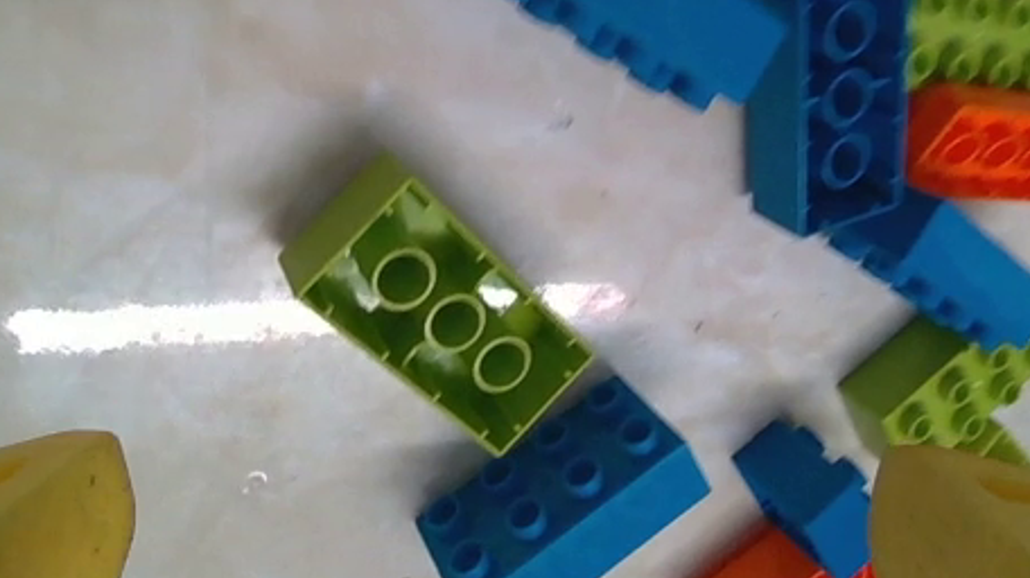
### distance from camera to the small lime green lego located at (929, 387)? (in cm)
25.5 cm.

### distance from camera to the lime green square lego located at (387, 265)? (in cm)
18.1 cm.

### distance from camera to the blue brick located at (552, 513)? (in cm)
20.3 cm.

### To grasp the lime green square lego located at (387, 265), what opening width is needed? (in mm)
I'd put it at 31 mm.

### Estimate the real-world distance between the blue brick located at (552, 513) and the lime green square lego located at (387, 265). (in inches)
That's roughly 2.9 in.

